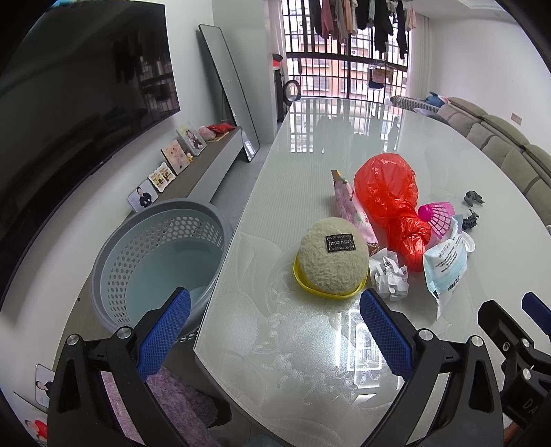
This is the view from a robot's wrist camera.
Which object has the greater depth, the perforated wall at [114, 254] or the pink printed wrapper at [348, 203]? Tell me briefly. The perforated wall is farther.
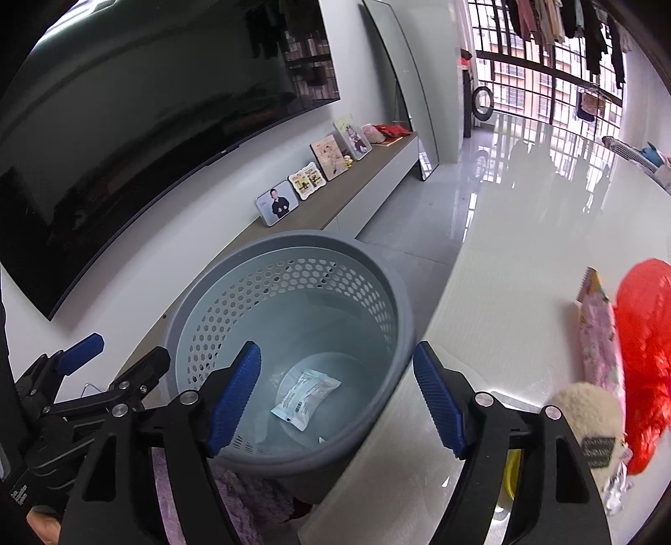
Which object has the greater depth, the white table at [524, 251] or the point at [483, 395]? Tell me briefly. The white table at [524, 251] is farther.
